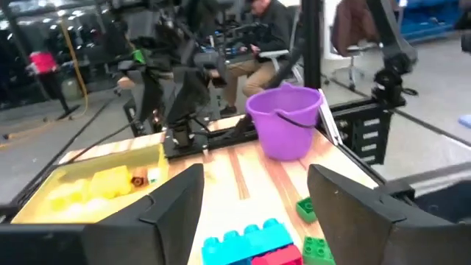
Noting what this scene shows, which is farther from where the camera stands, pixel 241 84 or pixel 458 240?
pixel 241 84

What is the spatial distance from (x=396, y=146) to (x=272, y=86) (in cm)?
178.8

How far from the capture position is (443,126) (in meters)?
2.033

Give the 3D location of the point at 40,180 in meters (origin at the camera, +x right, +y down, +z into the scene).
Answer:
(-0.492, 0.115, 0.590)

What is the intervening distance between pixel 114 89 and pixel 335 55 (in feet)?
12.649

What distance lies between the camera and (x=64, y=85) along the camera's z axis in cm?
414.3

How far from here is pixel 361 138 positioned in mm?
701

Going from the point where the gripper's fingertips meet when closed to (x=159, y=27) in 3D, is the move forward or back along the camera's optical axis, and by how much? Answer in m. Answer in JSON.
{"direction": "forward", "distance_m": 0.196}

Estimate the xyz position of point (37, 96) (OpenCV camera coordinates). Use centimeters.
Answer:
(-368.7, -71.5, 434.2)

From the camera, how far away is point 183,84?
319 mm

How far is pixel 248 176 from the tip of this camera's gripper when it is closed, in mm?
418

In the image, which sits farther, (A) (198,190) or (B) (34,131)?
(B) (34,131)

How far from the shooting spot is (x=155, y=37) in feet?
1.022

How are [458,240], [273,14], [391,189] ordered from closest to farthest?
[458,240] < [391,189] < [273,14]

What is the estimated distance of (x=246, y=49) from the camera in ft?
6.659

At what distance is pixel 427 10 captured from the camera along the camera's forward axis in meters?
4.009

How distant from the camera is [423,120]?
217.2 cm

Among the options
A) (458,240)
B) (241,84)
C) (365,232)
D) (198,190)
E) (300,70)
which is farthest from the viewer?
(241,84)

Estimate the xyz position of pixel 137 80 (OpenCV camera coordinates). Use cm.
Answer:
(-15.2, -8.3, 36.1)

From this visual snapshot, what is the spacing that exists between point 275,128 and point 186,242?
1.368ft

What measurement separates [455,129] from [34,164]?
4109 mm

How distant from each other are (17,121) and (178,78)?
519.1cm

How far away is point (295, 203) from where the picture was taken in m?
0.429

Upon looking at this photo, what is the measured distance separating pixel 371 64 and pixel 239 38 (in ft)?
8.846

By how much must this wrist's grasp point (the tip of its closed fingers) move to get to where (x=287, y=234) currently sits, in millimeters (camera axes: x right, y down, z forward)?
(61, 121, 225)

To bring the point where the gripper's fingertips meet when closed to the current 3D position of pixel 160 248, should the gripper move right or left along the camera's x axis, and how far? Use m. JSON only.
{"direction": "left", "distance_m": 0.030}

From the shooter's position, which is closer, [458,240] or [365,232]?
[458,240]
